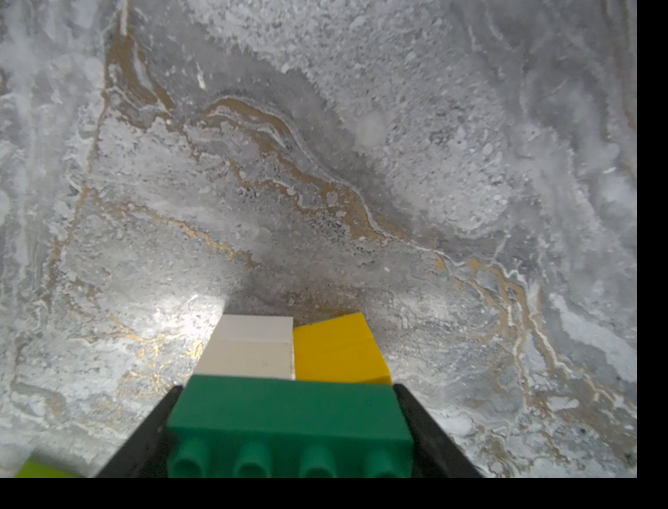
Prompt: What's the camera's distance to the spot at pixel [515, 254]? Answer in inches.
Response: From the look of it, the spot at pixel [515, 254] is 5.1 in from the camera.

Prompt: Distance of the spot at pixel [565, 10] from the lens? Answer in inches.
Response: From the look of it, the spot at pixel [565, 10] is 4.2 in from the camera.

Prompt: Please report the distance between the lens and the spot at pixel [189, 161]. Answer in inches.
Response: The range from the camera to the spot at pixel [189, 161] is 4.1 in.

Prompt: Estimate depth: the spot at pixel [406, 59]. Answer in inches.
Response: The spot at pixel [406, 59] appears at a camera distance of 4.1 in.

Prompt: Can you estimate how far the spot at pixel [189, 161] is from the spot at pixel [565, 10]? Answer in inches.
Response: The Euclidean distance from the spot at pixel [565, 10] to the spot at pixel [189, 161] measures 5.4 in.

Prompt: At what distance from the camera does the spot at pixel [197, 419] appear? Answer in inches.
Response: The spot at pixel [197, 419] lies at roughly 2.7 in from the camera.

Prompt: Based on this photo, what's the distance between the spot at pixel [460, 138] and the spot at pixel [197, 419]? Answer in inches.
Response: The vector from the spot at pixel [460, 138] to the spot at pixel [197, 419] has a length of 4.7 in.

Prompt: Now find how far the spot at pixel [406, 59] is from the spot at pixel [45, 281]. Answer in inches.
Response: distance from the spot at pixel [45, 281] to the spot at pixel [406, 59] is roughly 6.3 in

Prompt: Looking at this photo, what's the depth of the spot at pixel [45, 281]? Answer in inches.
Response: In this image, the depth of the spot at pixel [45, 281] is roughly 4.3 in.

